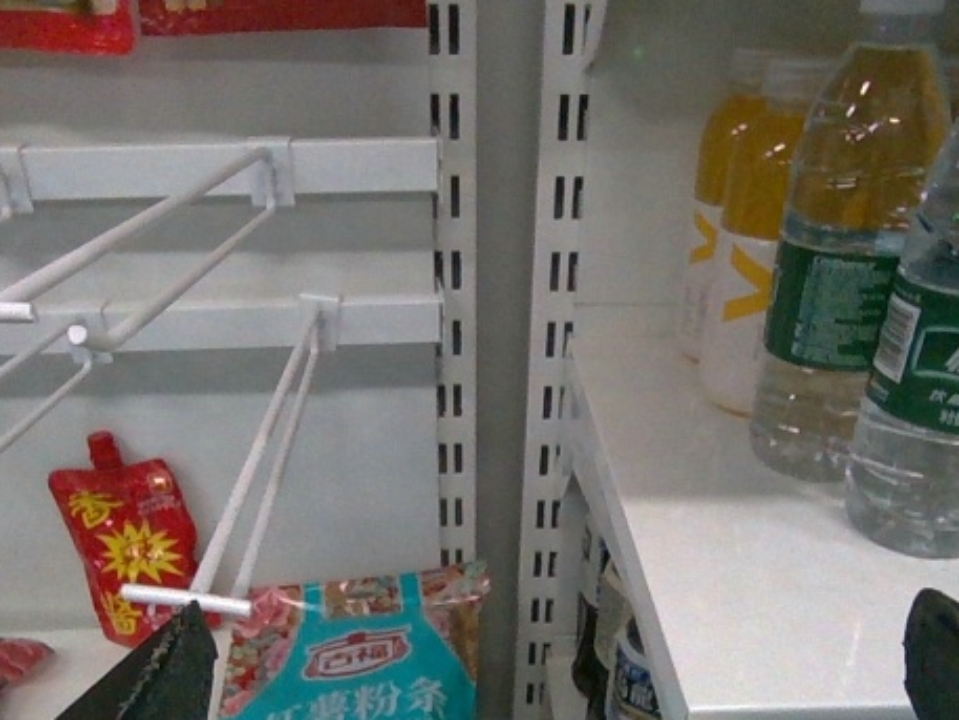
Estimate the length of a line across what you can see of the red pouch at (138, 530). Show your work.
Real size ≈ 8.7 cm
Opposite edges: (78, 553), (188, 512)
Size in pixels = √((188 − 78)² + (553 − 512)²) = 117 px
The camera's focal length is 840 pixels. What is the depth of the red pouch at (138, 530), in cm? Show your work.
Distance = focal length × real size ÷ size in pixels = 840 × 8.7 ÷ 117 = 62.5 cm
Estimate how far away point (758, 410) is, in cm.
42.6
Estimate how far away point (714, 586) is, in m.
0.346
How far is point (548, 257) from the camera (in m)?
0.559
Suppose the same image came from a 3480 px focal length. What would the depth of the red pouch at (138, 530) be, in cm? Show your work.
Distance = focal length × real size ÷ size in pixels = 3480 × 8.7 ÷ 117 = 258.8 cm
